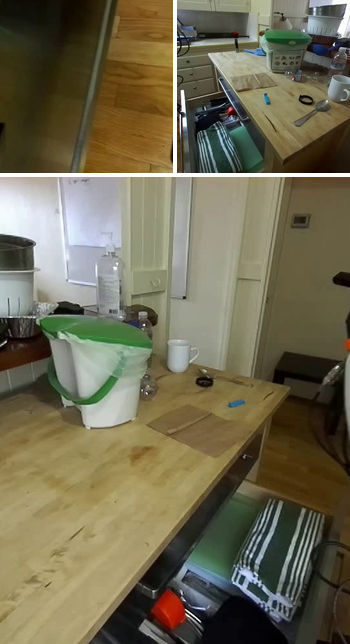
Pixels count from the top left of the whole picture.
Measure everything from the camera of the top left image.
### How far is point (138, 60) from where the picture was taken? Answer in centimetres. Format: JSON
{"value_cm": 88.0}

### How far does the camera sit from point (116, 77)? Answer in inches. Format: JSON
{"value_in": 34.8}

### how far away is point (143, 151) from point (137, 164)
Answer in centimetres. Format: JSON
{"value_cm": 3.5}

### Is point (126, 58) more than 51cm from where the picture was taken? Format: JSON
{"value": true}

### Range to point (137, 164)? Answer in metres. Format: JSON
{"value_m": 0.839}

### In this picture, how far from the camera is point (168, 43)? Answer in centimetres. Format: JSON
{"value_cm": 87.2}

